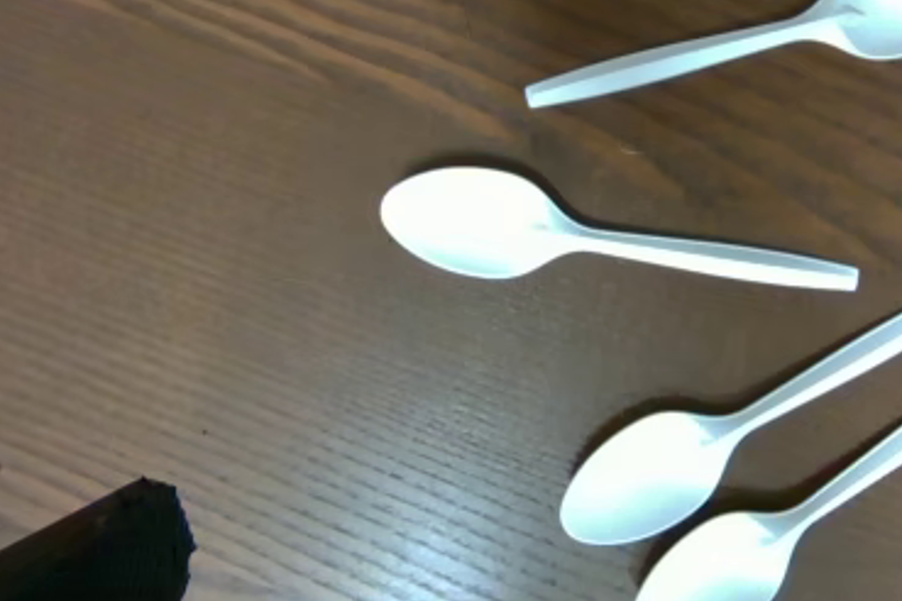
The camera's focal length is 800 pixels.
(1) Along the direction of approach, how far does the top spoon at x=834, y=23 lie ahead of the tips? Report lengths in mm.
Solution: 215 millimetres
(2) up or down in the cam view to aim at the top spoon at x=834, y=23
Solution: up
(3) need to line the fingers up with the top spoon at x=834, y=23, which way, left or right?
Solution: right
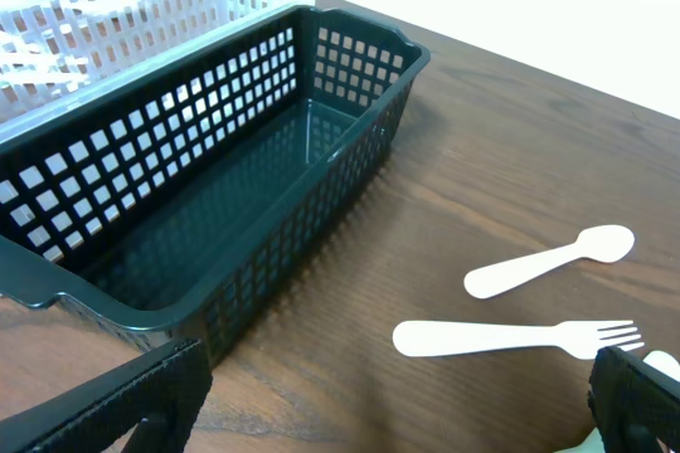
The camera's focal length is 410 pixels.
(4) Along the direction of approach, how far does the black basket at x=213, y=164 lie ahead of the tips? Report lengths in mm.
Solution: 229 millimetres
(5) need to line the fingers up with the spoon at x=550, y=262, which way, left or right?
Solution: right
